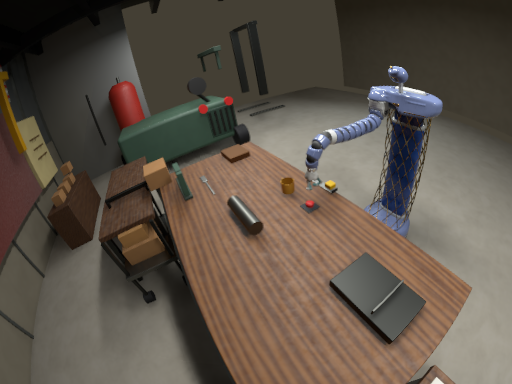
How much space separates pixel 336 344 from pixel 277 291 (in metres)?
0.386

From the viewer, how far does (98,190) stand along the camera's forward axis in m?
4.444

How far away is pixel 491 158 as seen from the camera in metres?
2.705

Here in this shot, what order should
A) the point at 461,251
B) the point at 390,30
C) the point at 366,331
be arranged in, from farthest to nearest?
the point at 390,30
the point at 461,251
the point at 366,331

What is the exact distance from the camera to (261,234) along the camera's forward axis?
133.2 centimetres

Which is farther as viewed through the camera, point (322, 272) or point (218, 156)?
point (218, 156)

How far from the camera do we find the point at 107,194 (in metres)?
2.291

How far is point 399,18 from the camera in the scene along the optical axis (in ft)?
15.926

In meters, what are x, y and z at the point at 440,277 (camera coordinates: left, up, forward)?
(-0.945, -0.438, 0.798)

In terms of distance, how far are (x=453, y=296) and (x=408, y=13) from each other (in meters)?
8.609

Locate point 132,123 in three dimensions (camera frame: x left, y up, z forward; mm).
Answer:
(2845, 1578, 4397)

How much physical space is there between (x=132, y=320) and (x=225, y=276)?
1.530 meters

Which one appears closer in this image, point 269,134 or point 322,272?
point 322,272

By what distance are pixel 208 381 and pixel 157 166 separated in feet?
6.556

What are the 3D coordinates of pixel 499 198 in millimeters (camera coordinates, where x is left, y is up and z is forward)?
(-3768, -101, 1925)

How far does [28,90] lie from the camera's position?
2999 millimetres

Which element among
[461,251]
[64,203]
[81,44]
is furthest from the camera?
[81,44]

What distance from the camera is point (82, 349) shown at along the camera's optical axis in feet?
4.627

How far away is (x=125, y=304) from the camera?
1.916 meters

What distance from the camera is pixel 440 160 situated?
3006mm

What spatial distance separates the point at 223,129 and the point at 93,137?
3.698m

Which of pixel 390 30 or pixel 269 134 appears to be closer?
pixel 269 134

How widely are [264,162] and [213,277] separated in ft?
4.089
